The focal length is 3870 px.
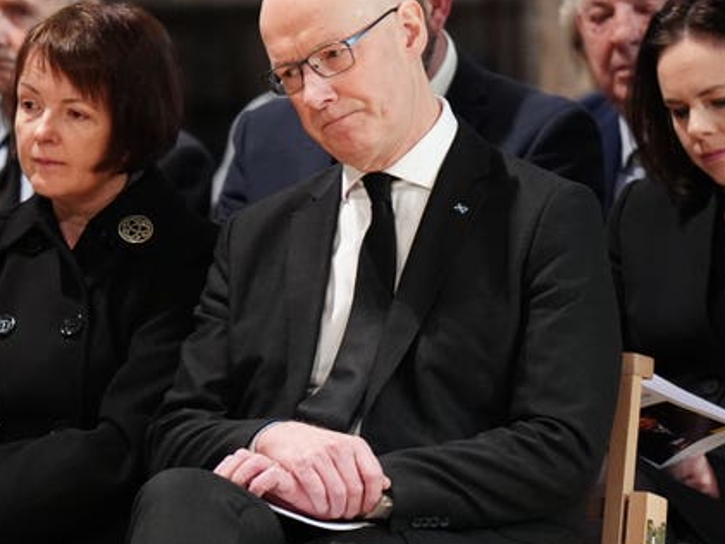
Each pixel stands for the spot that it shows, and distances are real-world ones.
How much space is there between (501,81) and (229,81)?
1191cm

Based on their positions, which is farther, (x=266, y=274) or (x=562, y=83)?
(x=562, y=83)

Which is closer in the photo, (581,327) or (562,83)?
(581,327)

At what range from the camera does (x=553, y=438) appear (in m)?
6.83

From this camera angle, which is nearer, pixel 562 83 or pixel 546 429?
pixel 546 429

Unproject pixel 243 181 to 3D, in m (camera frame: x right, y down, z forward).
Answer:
(-0.31, -0.23, 9.96)

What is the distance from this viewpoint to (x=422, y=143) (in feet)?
24.3

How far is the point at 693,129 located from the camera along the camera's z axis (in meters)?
7.94

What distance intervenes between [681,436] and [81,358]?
3.95 ft

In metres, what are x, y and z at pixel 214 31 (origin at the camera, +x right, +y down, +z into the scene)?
(-0.84, -1.36, 21.86)

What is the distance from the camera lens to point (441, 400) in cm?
705

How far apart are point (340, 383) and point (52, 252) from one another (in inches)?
41.5

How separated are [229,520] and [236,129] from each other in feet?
13.1

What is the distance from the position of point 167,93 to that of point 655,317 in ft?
3.67

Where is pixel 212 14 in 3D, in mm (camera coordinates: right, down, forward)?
(-845, -1452, 21813)

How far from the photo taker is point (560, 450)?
22.5ft

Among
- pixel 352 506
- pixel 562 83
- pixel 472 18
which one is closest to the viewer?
pixel 352 506

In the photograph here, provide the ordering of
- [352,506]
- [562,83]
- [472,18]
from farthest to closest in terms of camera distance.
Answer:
[472,18] > [562,83] > [352,506]

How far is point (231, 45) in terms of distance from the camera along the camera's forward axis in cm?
2175

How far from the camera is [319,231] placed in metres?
7.50

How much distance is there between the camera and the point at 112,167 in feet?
26.1

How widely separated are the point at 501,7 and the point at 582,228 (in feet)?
38.2

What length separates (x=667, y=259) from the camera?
26.7 feet
